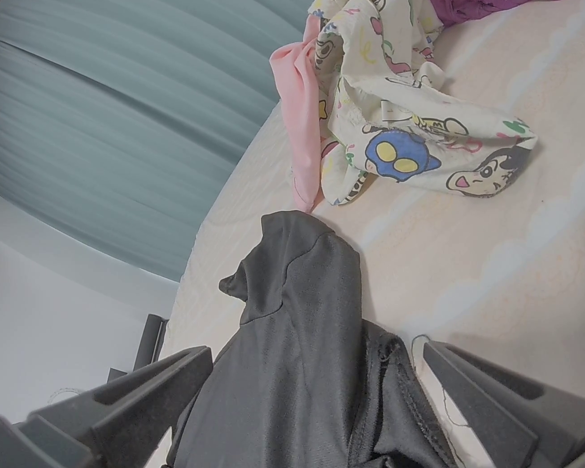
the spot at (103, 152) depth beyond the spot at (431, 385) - 51.5 inches
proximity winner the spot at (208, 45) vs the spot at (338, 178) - The spot at (338, 178)
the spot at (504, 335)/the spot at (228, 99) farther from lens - The spot at (228, 99)
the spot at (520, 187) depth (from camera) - 3.3 inches
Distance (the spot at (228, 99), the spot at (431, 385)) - 61.7 inches
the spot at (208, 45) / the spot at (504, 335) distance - 63.0 inches
